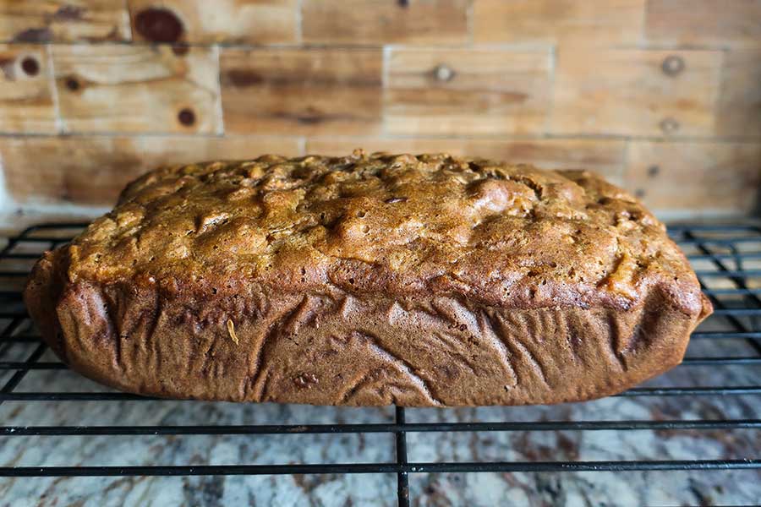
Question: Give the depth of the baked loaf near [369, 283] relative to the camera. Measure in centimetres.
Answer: Looks like 27.4 cm.

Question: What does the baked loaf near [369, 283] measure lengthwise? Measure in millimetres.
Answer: Probably 225 mm.

